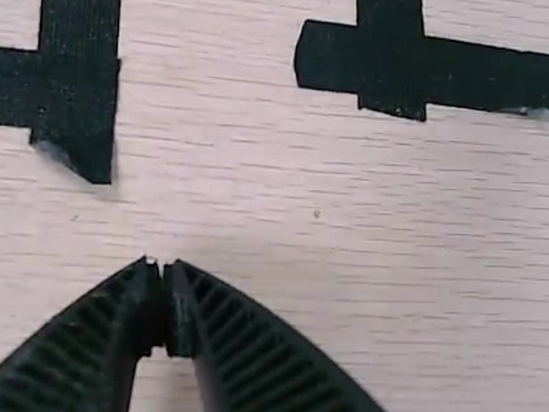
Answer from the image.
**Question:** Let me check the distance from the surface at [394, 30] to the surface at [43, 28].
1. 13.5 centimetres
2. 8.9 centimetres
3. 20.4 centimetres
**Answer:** 2

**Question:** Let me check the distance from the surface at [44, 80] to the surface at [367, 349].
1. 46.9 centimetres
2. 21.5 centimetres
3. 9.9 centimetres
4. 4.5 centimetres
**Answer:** 3

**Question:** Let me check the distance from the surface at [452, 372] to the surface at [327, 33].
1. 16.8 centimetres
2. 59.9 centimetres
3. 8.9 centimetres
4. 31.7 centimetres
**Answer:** 3

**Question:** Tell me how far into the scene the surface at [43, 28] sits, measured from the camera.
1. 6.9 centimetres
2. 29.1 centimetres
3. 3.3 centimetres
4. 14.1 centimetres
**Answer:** 4

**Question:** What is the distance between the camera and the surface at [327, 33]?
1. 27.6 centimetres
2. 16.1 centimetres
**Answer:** 2

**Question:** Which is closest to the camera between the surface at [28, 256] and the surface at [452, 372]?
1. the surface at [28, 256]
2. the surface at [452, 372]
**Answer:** 1

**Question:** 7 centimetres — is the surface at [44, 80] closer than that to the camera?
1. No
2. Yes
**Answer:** 1

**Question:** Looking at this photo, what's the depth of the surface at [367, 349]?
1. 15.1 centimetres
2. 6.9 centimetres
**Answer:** 1

